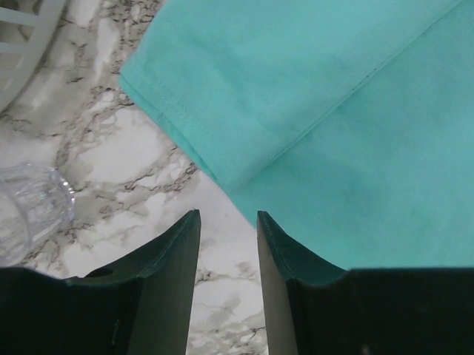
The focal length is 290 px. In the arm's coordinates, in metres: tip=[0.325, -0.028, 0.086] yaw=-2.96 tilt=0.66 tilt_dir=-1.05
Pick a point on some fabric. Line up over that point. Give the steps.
Fabric: pixel (324, 110)
Where the gripper would land: (254, 182)
Offset right in the image ≈ 0.047 m
Offset up in the image ≈ 0.052 m
Image right, in the arm's axes = (cos(yaw), sin(yaw)) = (cos(-2.96), sin(-2.96)) = (-0.984, -0.181)
Image up, in the arm's axes = (-sin(yaw), cos(yaw)) = (0.181, -0.984)
Move = offset right · image right + offset up · image up = 0.047 · (-0.984, -0.181) + 0.052 · (0.181, -0.984) = (-0.037, -0.060) m
Target = tip + move = (0.325, -0.028) + (-0.037, -0.060) = (0.288, -0.088) m
Length of the move = √((-0.037)² + (-0.060)²) = 0.070 m
Lined up before moving (within 0.02 m)? 0.070 ≥ 0.02, so no
